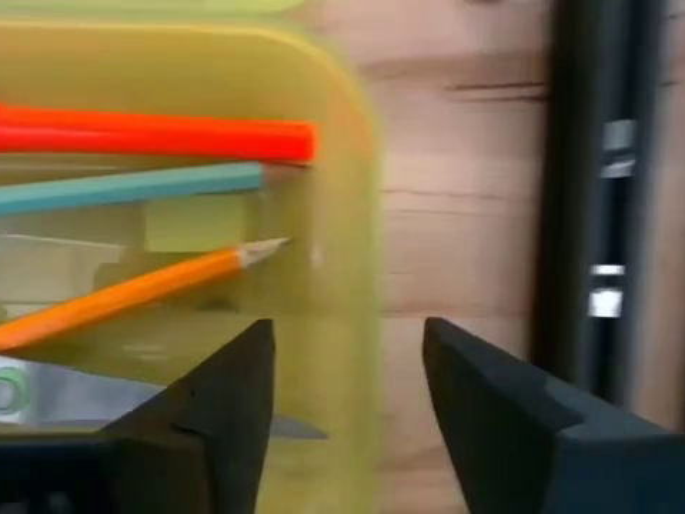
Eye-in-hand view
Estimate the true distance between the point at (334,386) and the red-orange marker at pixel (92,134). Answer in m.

About 0.092 m apart.

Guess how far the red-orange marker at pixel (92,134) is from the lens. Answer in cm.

That's 10.6 cm.

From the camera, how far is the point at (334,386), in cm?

I'd say 13.3 cm.

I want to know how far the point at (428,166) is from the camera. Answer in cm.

Estimated at 13.4 cm.

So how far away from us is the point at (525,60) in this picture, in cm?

Estimated at 13.6 cm.

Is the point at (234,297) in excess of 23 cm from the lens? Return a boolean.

False

